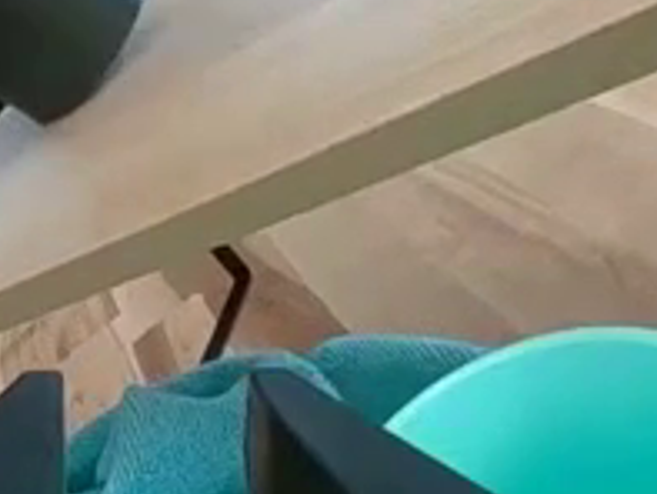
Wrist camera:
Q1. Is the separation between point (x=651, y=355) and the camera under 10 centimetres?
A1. no

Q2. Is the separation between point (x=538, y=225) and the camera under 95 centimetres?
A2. yes

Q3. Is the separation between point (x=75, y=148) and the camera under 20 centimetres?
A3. no

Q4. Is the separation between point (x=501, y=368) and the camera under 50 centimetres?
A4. yes

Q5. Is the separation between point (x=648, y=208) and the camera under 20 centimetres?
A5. no

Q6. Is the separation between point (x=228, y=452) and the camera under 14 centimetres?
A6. no

